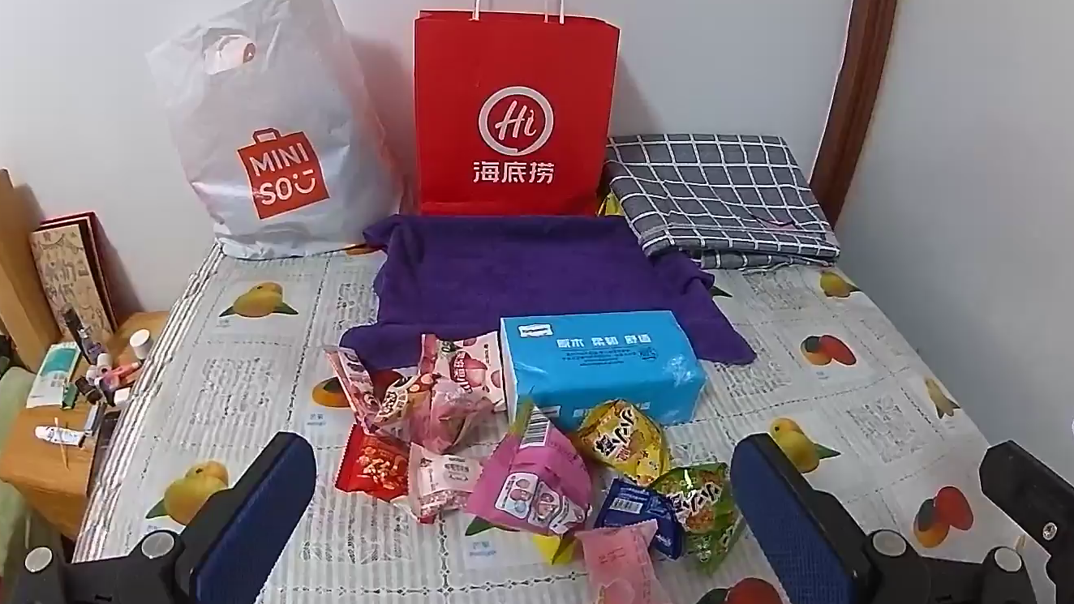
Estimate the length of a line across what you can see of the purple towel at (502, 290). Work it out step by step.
Physical size ≈ 34.4 cm
Opposite edges: (376, 292), (707, 287)
Apparent size = √((707 − 376)² + (292 − 287)²) = 331 px
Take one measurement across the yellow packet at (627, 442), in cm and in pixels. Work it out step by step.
Physical size ≈ 4.7 cm
Opposite edges: (607, 467), (648, 417)
Apparent size = √((648 − 607)² + (467 − 417)²) = 65 px
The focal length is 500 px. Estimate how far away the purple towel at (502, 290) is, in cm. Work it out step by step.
Depth = focal length × physical size / apparent size = 500 × 34.4 / 331 = 52.0 cm
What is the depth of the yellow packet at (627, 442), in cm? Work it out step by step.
Depth = focal length × physical size / apparent size = 500 × 4.7 / 65 = 36.2 cm
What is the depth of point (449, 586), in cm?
27.7
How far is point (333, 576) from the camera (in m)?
0.270
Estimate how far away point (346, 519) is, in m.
0.308
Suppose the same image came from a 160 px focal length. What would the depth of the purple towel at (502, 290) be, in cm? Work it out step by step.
Depth = focal length × physical size / apparent size = 160 × 34.4 / 331 = 16.6 cm
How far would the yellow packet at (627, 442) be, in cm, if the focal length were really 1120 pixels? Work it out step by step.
Depth = focal length × physical size / apparent size = 1120 × 4.7 / 65 = 81.0 cm
